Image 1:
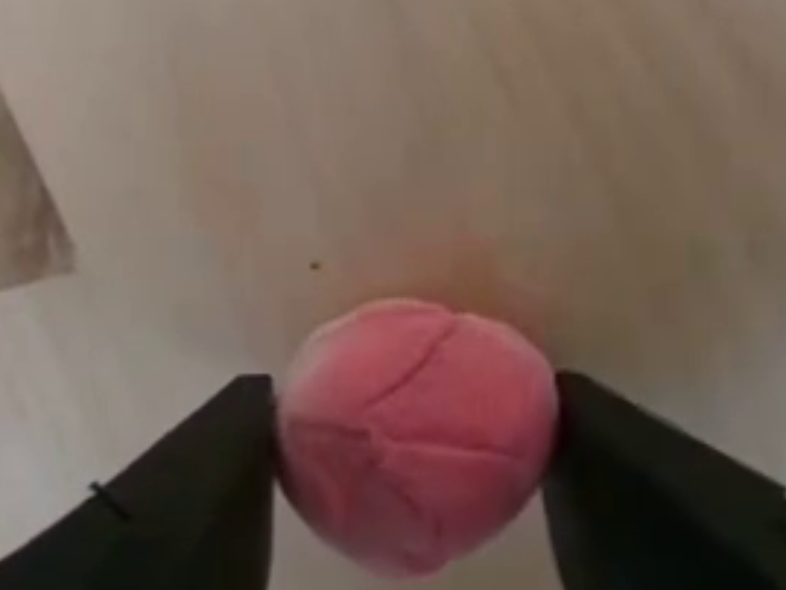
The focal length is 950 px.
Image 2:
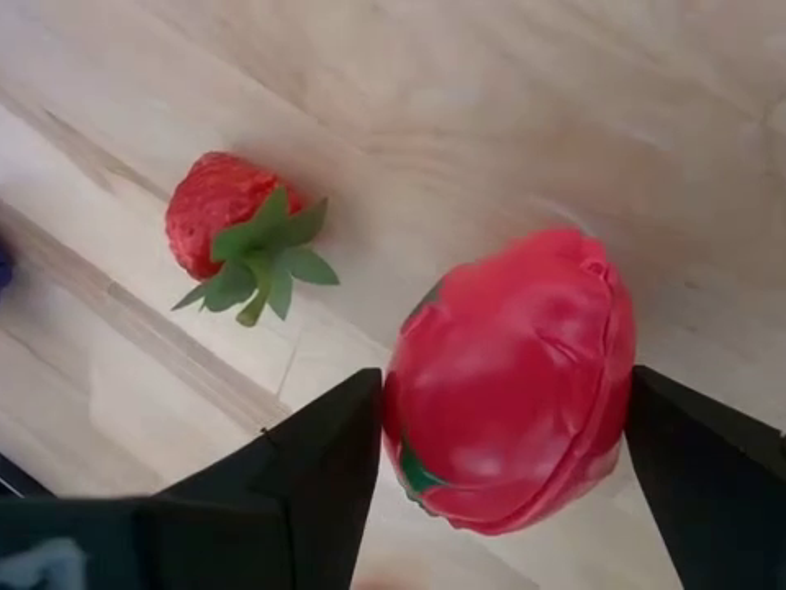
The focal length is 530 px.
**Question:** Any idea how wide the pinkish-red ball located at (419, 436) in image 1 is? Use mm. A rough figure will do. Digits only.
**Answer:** 27

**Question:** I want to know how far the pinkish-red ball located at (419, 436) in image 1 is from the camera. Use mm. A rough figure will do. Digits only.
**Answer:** 90

